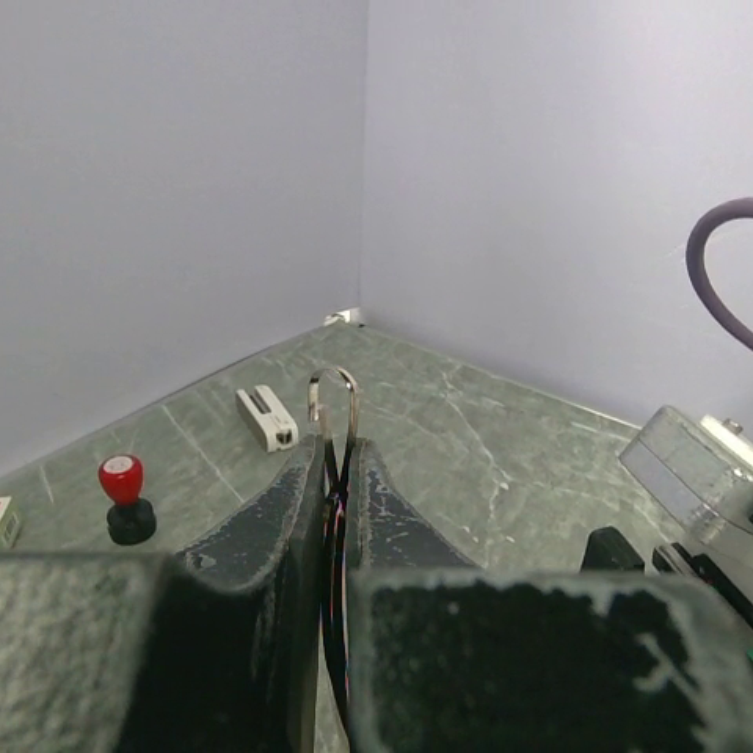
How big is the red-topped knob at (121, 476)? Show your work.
Real size ~ 4.3 cm
Edges: (121, 455), (121, 505)
Size in pixels = 505 - 455 = 50 px
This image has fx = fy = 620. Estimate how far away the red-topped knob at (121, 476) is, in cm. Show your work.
Distance from the camera = focal length * real size / size in pixels = 620 * 4.3 / 50 = 53.3 cm
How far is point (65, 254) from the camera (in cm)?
60.4
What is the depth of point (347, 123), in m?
0.836
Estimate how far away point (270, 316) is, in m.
0.863
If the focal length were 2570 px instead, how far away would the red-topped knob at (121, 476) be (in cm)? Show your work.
Distance from the camera = focal length * real size / size in pixels = 2570 * 4.3 / 50 = 221.0 cm
